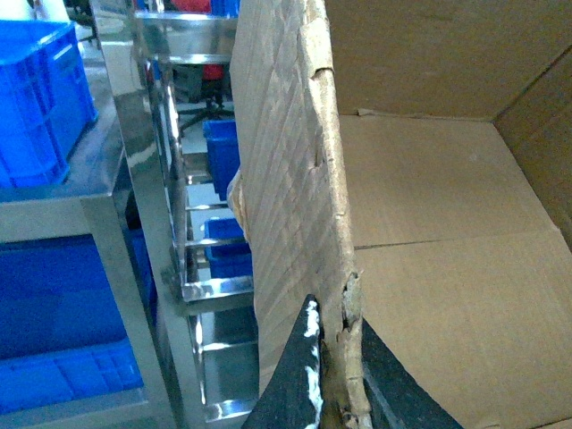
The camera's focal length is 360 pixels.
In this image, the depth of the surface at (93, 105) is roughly 65.1 cm.
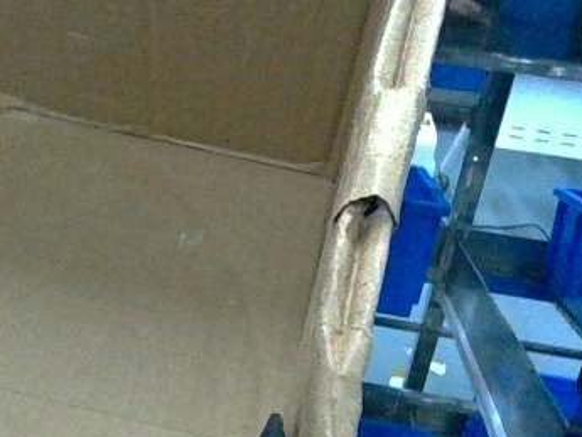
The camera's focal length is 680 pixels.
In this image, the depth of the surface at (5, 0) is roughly 28.0 cm.
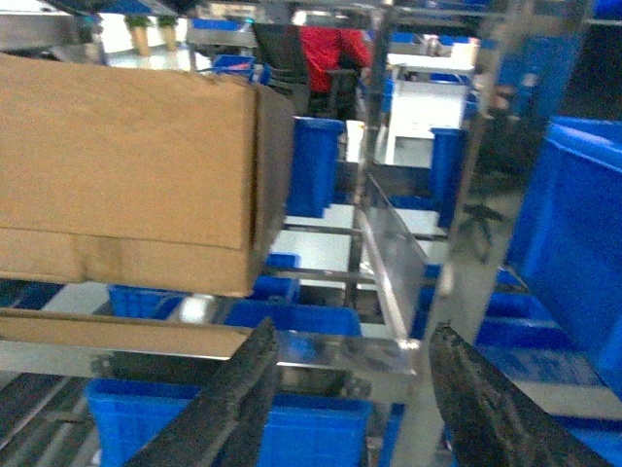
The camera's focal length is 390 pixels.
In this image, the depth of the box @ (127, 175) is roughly 32.5 cm.
